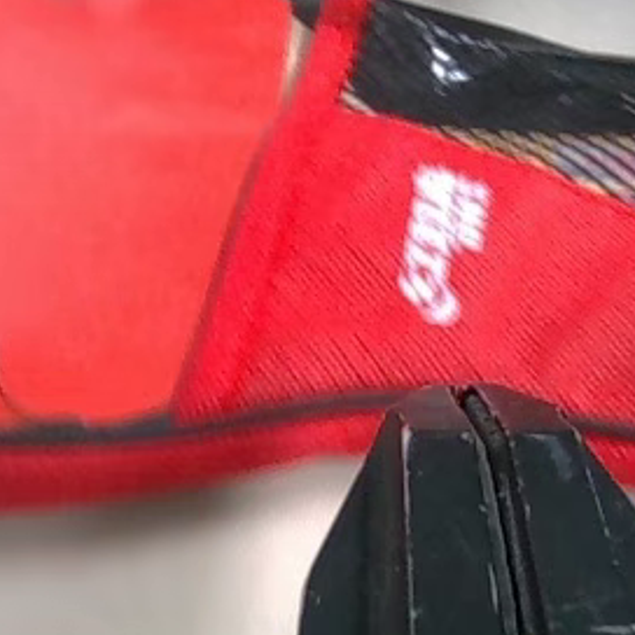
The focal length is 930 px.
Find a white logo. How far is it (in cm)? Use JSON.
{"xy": [449, 206], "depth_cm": 18.4}
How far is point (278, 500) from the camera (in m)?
0.173
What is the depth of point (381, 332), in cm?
16.8
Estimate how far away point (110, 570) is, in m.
0.166
